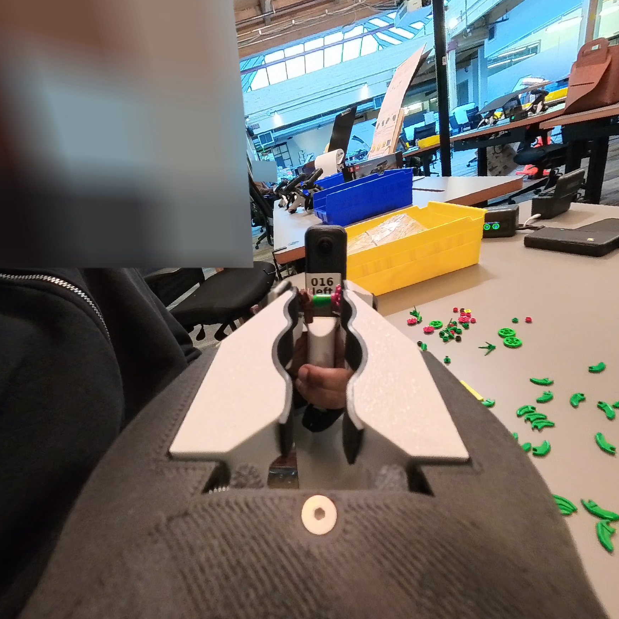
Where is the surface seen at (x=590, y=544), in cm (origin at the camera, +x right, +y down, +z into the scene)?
(18.2, 15.2, 17.3)

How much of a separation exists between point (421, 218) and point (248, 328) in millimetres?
709

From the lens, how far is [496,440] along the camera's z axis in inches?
2.52

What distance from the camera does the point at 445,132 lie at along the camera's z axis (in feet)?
4.89

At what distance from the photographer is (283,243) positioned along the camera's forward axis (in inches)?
36.37

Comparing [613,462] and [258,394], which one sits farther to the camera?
[613,462]

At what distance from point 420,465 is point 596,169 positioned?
285.1cm

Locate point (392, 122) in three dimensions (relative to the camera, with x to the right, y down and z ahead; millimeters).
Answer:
(363, -803, 1240)

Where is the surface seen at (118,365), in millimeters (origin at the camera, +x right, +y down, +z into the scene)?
(-151, 45, 233)

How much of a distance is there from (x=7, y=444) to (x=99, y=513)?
157 millimetres

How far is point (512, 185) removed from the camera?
80.7cm

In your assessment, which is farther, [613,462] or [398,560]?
[613,462]

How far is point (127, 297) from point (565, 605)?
12.23 inches

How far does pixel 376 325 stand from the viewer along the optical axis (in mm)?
104

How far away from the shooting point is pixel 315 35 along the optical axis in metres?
5.09

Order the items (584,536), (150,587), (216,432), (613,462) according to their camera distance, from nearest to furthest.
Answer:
1. (150,587)
2. (216,432)
3. (584,536)
4. (613,462)

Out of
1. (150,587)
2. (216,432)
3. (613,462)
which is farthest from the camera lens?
(613,462)

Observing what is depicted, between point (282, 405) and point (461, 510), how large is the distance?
4.4 cm

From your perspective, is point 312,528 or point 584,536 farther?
point 584,536

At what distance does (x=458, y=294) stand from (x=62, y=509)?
1.718 ft

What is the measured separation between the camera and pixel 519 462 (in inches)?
2.33

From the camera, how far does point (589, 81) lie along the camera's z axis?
1.60 metres

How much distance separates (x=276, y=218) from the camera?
5.122 feet
